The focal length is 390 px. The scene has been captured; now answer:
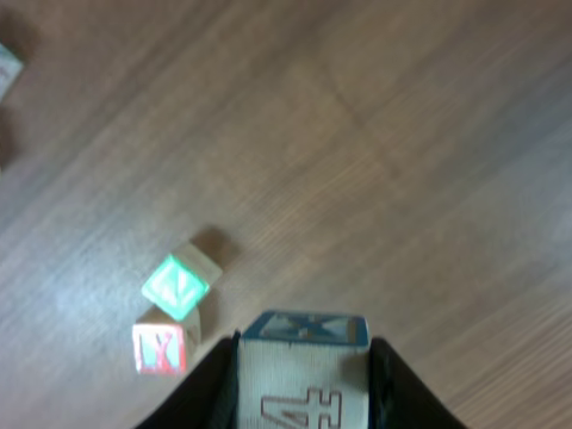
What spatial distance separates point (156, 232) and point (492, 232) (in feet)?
0.703

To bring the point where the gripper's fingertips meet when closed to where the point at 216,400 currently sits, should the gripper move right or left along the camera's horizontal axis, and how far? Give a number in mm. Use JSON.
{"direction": "left", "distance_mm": 17}

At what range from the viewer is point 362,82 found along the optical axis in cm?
22.8

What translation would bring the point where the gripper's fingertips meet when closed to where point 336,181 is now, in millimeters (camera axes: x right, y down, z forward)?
(27, -55, 144)

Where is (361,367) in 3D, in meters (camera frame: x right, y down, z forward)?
(0.016, 0.033, 0.082)

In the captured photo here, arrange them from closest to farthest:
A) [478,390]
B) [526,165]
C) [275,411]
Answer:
[275,411] → [526,165] → [478,390]

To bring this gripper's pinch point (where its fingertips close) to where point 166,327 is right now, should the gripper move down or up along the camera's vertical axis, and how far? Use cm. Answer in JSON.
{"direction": "down", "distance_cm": 3.2}

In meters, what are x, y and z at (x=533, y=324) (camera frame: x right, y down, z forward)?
(0.162, 0.072, 0.244)

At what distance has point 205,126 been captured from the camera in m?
0.240

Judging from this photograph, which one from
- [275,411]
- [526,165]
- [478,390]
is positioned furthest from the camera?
[478,390]

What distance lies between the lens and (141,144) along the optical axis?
246mm

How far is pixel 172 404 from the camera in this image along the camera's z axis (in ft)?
0.205

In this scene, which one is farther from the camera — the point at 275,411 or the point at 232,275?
the point at 232,275

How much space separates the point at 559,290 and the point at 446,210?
9.2 cm

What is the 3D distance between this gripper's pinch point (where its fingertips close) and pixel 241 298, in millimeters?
167

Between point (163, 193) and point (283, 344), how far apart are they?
0.186m

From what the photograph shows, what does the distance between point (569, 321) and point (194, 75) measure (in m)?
0.285

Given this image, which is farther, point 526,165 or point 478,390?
point 478,390

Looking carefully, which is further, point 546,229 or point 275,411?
point 546,229

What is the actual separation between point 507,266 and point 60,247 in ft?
0.959

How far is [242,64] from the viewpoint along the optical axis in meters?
0.232

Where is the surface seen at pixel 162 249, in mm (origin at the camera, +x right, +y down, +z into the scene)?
(-80, 23, 256)

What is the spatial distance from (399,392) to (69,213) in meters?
0.253

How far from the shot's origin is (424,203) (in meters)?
0.236

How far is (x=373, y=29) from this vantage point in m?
0.222

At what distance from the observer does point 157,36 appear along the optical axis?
234 mm

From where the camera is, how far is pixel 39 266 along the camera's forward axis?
267 mm
